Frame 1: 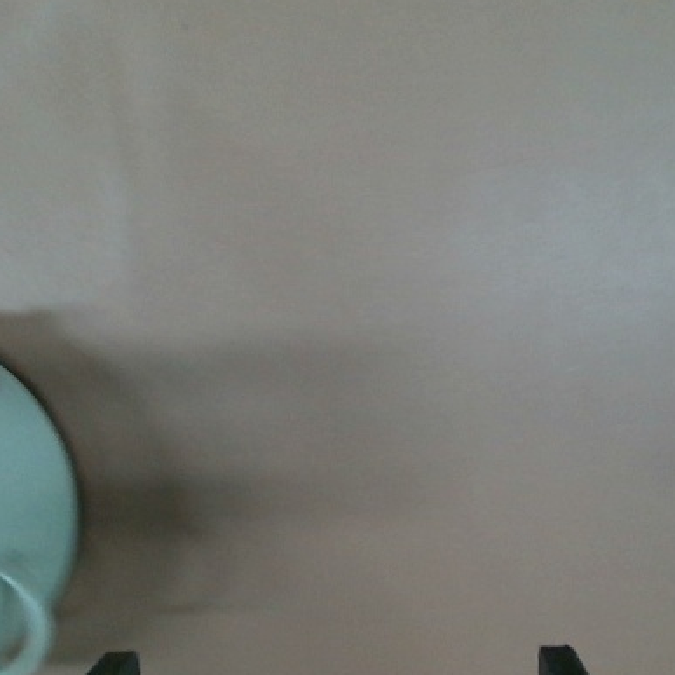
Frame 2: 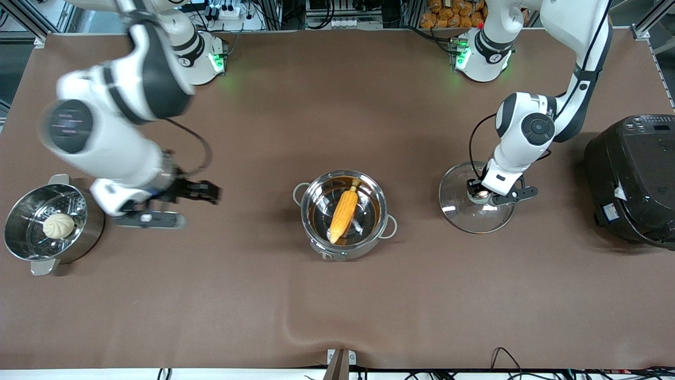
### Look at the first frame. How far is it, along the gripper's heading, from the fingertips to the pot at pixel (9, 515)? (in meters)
0.224

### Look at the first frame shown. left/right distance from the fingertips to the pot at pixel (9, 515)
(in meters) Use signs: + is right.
-0.205

